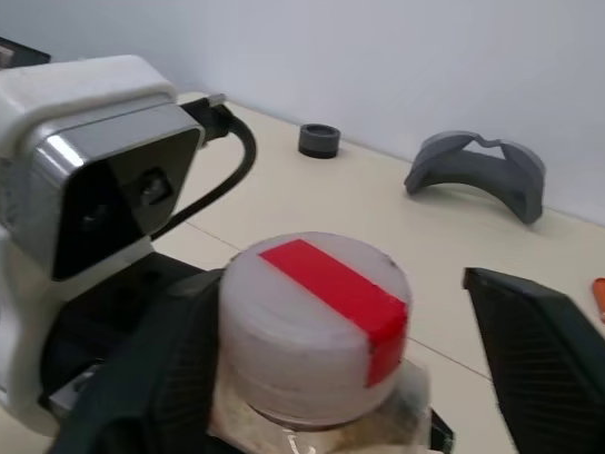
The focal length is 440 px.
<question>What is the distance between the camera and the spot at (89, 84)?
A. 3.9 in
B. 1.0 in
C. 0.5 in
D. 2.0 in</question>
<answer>A</answer>
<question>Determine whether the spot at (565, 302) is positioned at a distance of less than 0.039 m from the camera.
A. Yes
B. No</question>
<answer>B</answer>
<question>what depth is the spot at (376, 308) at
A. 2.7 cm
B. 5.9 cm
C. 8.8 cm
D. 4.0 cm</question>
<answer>C</answer>
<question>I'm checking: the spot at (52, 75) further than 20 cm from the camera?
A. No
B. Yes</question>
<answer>A</answer>
